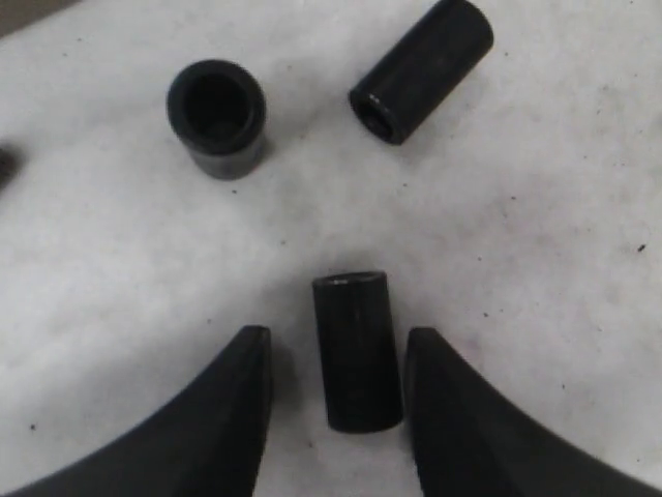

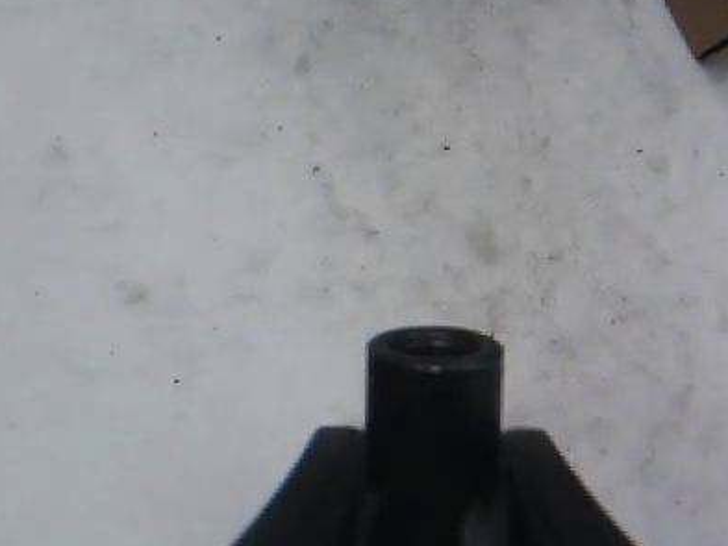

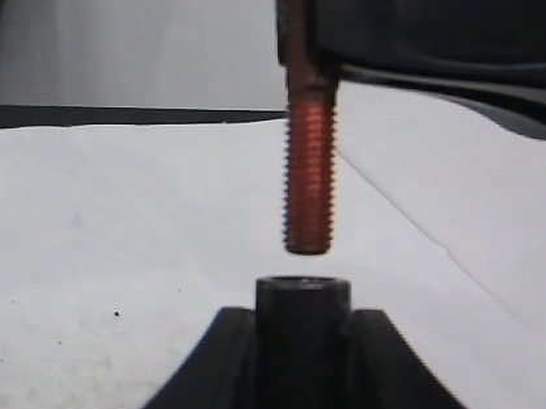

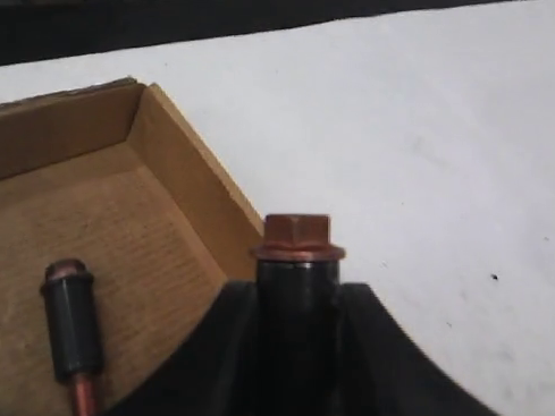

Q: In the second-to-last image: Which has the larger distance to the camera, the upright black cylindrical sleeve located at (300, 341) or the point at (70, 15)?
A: the point at (70, 15)
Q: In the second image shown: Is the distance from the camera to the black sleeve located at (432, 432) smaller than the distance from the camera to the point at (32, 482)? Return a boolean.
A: true
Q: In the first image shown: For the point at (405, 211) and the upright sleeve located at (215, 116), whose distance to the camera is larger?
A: the point at (405, 211)
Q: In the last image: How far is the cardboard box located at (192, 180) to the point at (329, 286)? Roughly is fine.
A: about 150 mm
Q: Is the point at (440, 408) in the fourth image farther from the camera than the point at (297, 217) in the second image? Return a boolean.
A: false
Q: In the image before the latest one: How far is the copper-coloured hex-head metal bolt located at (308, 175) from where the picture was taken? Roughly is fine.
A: about 113 mm
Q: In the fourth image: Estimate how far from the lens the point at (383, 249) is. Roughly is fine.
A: about 298 mm
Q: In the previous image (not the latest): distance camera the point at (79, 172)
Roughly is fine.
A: about 594 mm
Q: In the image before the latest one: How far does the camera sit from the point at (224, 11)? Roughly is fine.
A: about 998 mm
